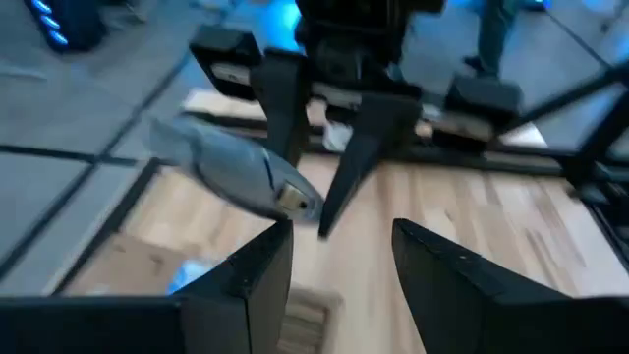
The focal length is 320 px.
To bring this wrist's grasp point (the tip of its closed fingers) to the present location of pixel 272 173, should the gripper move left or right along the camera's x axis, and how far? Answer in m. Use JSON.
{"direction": "left", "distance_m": 0.026}

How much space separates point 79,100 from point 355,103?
289.3 cm

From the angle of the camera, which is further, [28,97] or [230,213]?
[28,97]

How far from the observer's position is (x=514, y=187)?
1.838 feet

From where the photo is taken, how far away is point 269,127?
0.566 feet

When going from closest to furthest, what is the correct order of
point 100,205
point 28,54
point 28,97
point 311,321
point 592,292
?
1. point 311,321
2. point 592,292
3. point 100,205
4. point 28,97
5. point 28,54

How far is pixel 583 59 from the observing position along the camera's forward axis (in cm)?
307.1

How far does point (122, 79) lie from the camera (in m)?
2.611

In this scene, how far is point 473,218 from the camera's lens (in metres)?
0.507

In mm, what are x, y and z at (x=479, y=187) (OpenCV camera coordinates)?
(285, 13, 557)

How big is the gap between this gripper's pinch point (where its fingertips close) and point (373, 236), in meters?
0.381

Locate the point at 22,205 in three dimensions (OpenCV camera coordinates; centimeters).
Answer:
(-155.1, 13.2, 165.9)

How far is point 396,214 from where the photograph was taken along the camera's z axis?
50.9 cm

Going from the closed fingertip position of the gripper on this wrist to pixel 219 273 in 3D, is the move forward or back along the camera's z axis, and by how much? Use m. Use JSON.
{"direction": "back", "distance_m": 0.043}

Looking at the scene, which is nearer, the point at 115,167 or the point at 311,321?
the point at 311,321

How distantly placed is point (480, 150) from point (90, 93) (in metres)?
2.986

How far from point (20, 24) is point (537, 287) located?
188.08 inches

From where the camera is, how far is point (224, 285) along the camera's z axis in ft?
0.201

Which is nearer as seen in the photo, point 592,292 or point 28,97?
point 592,292

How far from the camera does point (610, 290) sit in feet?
1.400

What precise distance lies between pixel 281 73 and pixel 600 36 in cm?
470.7

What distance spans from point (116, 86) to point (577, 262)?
300.2 centimetres

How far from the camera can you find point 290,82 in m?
0.168

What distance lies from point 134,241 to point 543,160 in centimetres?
67.1

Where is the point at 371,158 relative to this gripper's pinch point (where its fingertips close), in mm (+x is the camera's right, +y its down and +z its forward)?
(17, -30, 53)

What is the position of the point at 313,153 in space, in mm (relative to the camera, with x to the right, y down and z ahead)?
(-7, -49, 604)

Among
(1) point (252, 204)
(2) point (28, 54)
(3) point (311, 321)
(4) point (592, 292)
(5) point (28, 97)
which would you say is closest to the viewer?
(1) point (252, 204)
